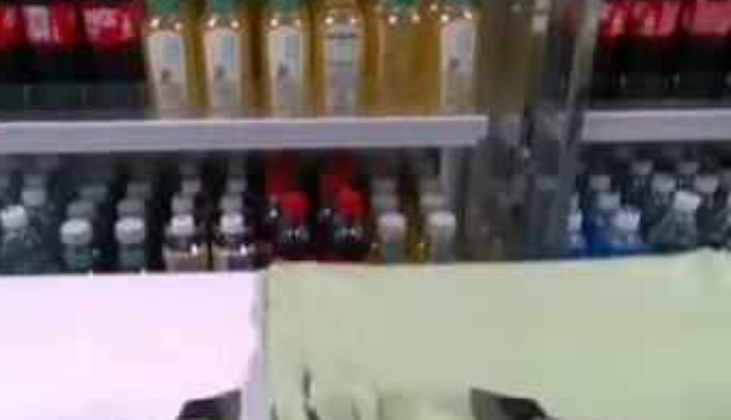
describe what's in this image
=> Rows of bottled drinks sit on two shelf levels behind a white and a pale green sheet-like surface, with two dark gripper tips at the bottom edge.
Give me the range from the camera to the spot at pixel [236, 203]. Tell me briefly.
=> Maybe 1.008 m.
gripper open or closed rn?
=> Open, tips are apart
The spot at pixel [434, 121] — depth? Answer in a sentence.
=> Its depth is about 0.911 m.
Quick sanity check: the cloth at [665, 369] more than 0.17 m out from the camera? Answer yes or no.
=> yes
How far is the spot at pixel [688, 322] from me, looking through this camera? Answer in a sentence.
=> The spot at pixel [688, 322] sits about 0.369 m away.
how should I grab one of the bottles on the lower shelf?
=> From above, by the cap or neck
